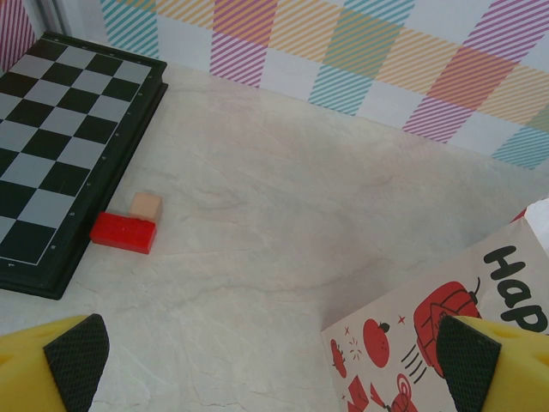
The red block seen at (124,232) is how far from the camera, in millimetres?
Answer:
372 millimetres.
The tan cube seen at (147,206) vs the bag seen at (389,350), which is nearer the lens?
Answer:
The bag.
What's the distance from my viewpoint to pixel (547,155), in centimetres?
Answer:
58.9 centimetres.
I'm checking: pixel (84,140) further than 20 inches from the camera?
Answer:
No.
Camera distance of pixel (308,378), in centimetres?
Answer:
34.9 centimetres.
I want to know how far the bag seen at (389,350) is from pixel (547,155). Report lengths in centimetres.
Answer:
55.8 centimetres.
